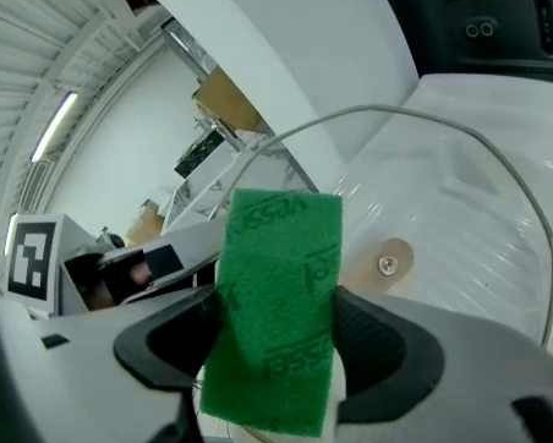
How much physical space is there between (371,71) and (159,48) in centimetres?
424.1

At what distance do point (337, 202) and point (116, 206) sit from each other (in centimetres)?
475.1

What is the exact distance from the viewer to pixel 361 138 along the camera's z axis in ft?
0.77

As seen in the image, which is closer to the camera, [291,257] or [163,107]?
[291,257]

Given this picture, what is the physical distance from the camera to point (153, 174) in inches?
129.62

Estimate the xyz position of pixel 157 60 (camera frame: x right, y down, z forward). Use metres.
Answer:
(-2.323, -3.043, 2.372)

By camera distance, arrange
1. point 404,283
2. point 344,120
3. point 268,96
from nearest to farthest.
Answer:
point 404,283, point 344,120, point 268,96

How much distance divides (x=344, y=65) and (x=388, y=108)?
4.10 inches

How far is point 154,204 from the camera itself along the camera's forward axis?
3.41m

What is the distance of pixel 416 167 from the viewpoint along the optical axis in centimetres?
17.3

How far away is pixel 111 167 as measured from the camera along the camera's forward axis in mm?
2932

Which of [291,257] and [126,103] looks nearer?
[291,257]

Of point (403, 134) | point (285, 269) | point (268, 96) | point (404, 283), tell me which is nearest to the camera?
point (285, 269)

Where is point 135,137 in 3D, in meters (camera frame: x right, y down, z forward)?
(-2.824, -1.599, 2.877)

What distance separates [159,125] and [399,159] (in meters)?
4.09

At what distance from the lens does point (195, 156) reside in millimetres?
1190

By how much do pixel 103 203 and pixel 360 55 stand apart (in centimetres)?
492.1

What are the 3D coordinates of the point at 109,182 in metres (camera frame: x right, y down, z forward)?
(-3.542, -0.720, 3.036)

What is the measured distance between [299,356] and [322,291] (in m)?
0.04

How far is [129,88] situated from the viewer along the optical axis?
7.938ft

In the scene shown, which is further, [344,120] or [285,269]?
[344,120]

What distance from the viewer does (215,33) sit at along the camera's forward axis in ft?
0.59

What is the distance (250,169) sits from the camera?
50.7 cm
